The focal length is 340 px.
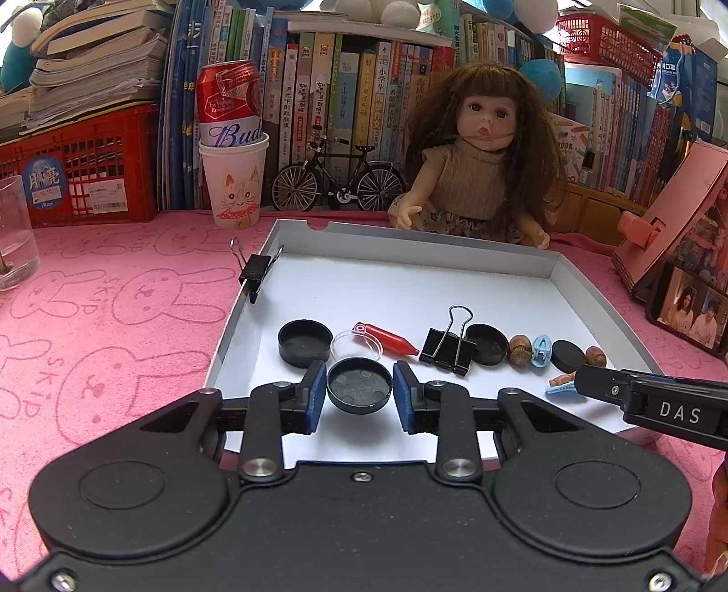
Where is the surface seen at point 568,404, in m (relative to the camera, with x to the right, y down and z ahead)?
(0.141, 0.080, 0.191)

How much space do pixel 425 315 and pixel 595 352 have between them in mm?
144

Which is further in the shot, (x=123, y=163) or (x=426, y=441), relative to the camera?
(x=123, y=163)

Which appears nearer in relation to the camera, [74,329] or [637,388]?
[637,388]

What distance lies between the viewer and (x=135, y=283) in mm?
245

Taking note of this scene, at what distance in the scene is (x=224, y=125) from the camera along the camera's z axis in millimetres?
279

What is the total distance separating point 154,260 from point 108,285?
0.182 ft

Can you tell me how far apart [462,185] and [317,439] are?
300 millimetres

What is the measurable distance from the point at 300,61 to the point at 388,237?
9.88 inches

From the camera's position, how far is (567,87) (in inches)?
16.29

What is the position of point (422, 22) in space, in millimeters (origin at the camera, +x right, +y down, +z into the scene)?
(90, -391, 383)

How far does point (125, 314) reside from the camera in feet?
0.694

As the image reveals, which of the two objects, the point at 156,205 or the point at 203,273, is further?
the point at 156,205

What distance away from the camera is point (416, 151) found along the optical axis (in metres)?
0.365

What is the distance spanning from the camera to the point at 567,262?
0.310 meters

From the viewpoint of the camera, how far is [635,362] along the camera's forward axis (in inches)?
7.95

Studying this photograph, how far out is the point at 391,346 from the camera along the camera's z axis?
0.211 metres
